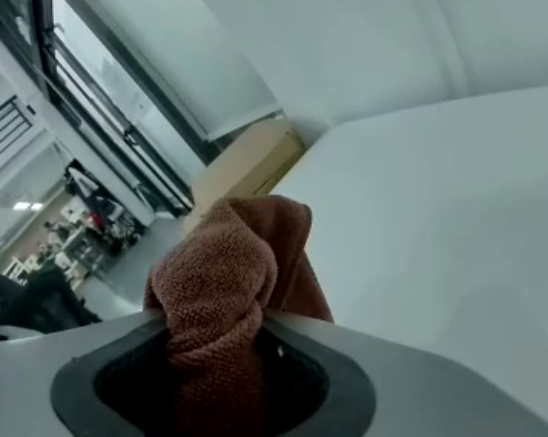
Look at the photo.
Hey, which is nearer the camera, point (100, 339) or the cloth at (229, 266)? Point (100, 339) is the nearer one.
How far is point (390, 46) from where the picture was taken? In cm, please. The camera is 34.6 cm from point (390, 46).
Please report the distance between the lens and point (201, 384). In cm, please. About 7.1 cm.
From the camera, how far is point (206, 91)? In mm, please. It's 1063 mm away.
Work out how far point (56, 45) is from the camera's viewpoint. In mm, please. Estimated at 1131 mm.
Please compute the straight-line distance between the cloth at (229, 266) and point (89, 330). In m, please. Looks like 0.056 m.
